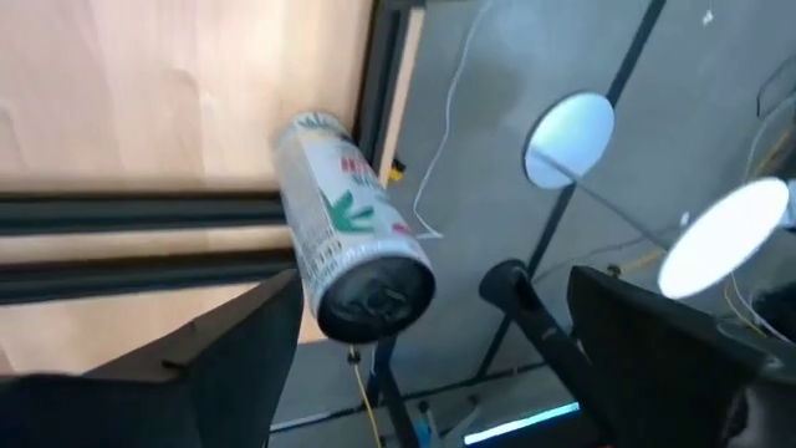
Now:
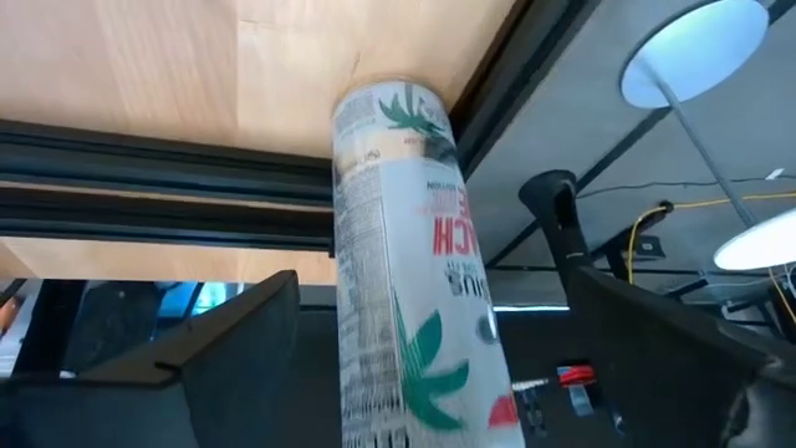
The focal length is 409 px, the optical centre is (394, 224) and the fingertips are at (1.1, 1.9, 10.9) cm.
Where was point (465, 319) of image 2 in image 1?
[368, 194]
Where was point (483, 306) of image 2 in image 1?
[379, 192]
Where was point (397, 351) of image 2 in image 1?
[325, 211]
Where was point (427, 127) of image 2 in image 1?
[330, 127]
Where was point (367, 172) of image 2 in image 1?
[294, 149]
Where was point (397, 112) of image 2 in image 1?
[309, 123]
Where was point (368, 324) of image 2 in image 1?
[307, 211]
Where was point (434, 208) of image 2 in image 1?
[340, 155]
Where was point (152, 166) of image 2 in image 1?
[143, 203]
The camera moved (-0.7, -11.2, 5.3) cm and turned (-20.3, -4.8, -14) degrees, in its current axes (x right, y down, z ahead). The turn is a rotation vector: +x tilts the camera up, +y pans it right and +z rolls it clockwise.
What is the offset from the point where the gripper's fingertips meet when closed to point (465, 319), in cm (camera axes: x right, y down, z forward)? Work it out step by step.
Match in image 1: (368, 194)
Lens distortion: small
Corrected for the turn = (368, 194) rotated by (20.3, 4.8, 14) degrees = (429, 37)
Parallax in y = 37 - 319 = -282 px
Pixels from centre = 37 - 224 = -187 px
Depth = (focal length * move down - pixels from centre * move ahead) / parallax = (409 * (-11.2) - (-187) * 5.3) / (-282) = (-4580.8 - (-991.1)) / (-282) = -3589.7 / (-282) = 12.7 cm
Right of the camera = (x - centre x) * depth / focal length = (465 - 394) * 12.7 / 409 = 2.2 cm
Down from the camera = (y - centre y) * depth / focal length = (319 - 224) * 12.7 / 409 = 2.9 cm
Offset = (right, down, depth) - fingertips = (2.2, 2.9, 12.7) - (1.1, 1.9, 10.9) = (1.1, 1.0, 1.8) cm
Between the fingers? maybe
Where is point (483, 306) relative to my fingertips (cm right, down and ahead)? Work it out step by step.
Match in image 1: (379, 192)
Lens distortion: small
Corrected for the turn = (379, 192) rotated by (20.3, 4.8, 14) degrees = (442, 38)
Parallax in y = 38 - 306 = -268 px
Pixels from centre = 38 - 224 = -186 px
Depth = (focal length * move down - pixels from centre * move ahead) / parallax = (409 * (-11.2) - (-186) * 5.3) / (-268) = (-4580.8 - (-985.8)) / (-268) = -3595 / (-268) = 13.4 cm
Right of the camera = (x - centre x) * depth / focal length = (483 - 394) * 13.4 / 409 = 2.9 cm
Down from the camera = (y - centre y) * depth / focal length = (306 - 224) * 13.4 / 409 = 2.7 cm
Offset = (right, down, depth) - fingertips = (2.9, 2.7, 13.4) - (1.1, 1.9, 10.9) = (1.8, 0.8, 2.5) cm
Between the fingers? no
